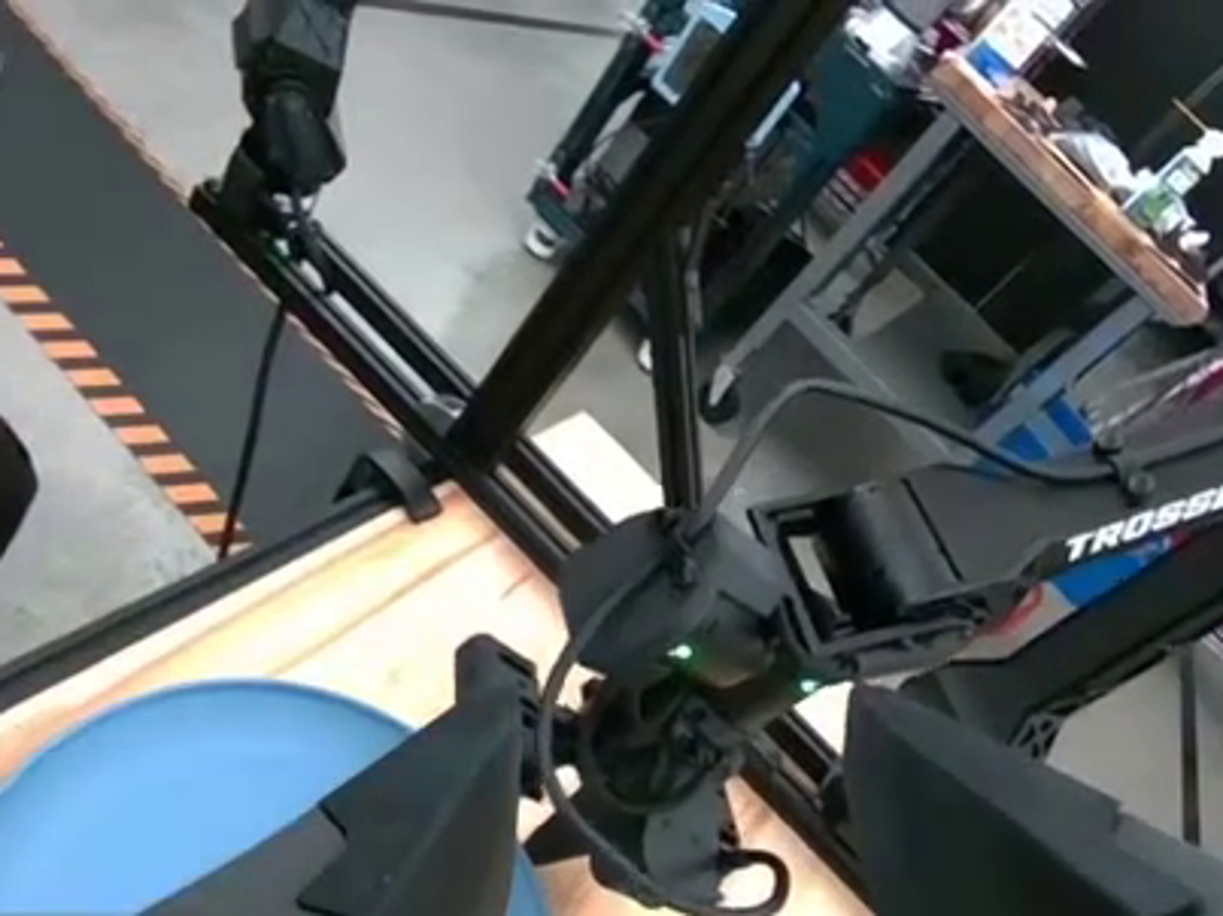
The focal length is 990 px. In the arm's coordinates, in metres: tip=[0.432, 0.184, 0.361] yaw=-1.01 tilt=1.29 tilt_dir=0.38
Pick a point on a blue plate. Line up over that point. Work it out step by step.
Blue plate: at (213, 793)
Where the gripper would land: below the picture
Gap right in the picture ≈ -0.006 m
Gap up in the picture ≈ 0.203 m
Picture right, in the arm's axes = (cos(yaw), sin(yaw)) = (cos(-1.01), sin(-1.01)) = (0.532, -0.847)
Picture up, in the arm's axes = (-sin(yaw), cos(yaw)) = (0.847, 0.532)
Move = gap right × picture right + gap up × picture up = -0.006 × (0.532, -0.847) + 0.203 × (0.847, 0.532) = (0.169, 0.113) m
New position = tip + move = (0.432, 0.184) + (0.169, 0.113) = (0.601, 0.297) m
Distance to move = √(0.169² + 0.113²) = 0.203 m
Lined up already (within 0.02 m)? 0.203 ≥ 0.02, so no
